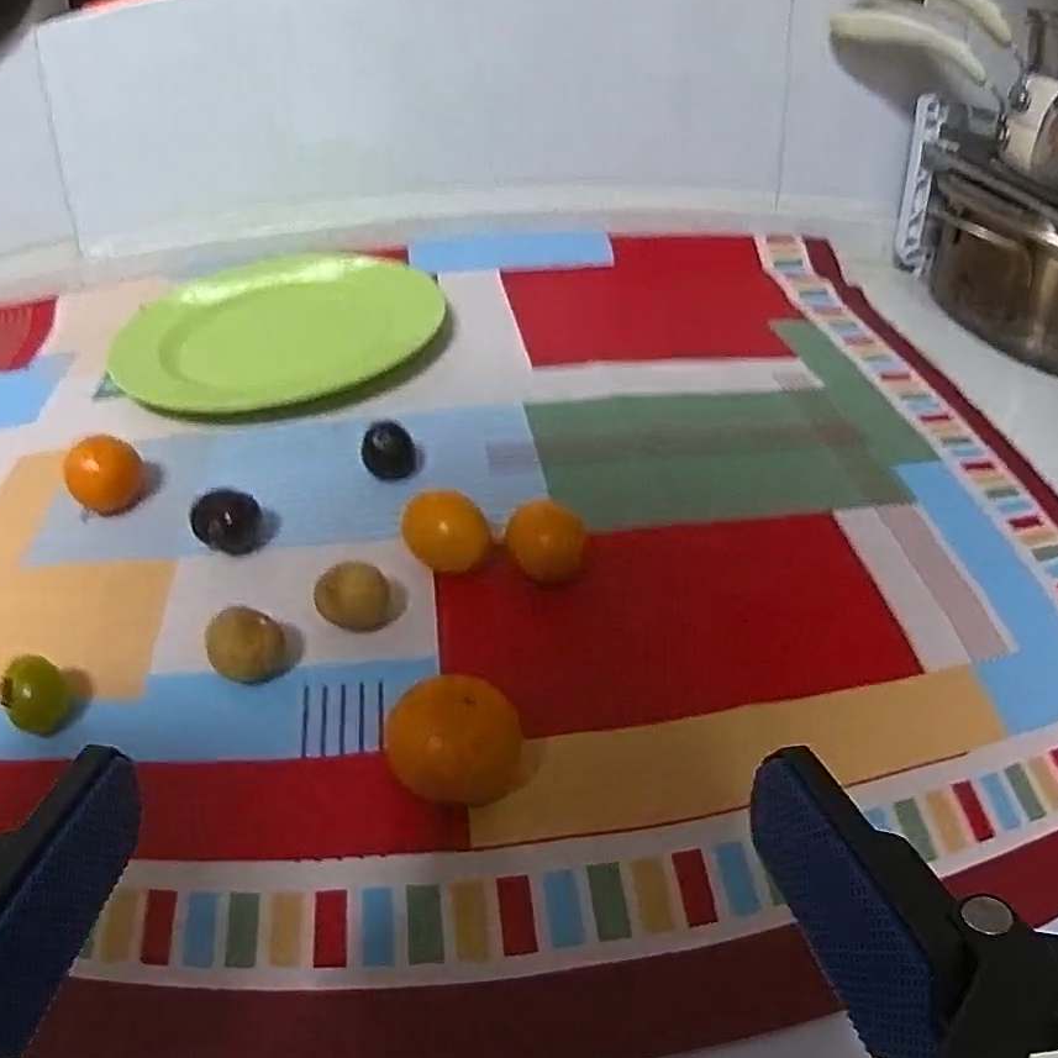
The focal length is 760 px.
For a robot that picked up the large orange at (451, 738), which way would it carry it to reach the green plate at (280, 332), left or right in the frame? left
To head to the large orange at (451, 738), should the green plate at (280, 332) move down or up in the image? down
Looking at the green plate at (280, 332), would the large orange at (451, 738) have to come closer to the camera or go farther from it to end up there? farther
